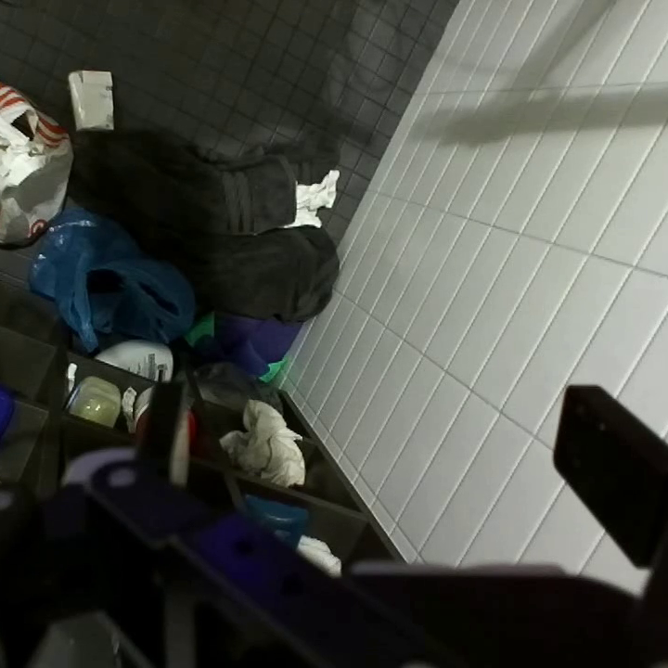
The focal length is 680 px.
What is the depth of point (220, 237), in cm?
150.6
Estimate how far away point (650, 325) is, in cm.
76.0
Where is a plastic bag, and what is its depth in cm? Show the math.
Location: (121, 293)
Endpoints: (41, 241), (171, 339)
Span in the image = sqrt((171 - 41)^2 + (339 - 241)^2) = 163 px
Physical span ≈ 32.7 cm
Distance = focal length * physical span / span in the image = 680 * 32.7 / 163 = 136.4 cm
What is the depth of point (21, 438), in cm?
86.6
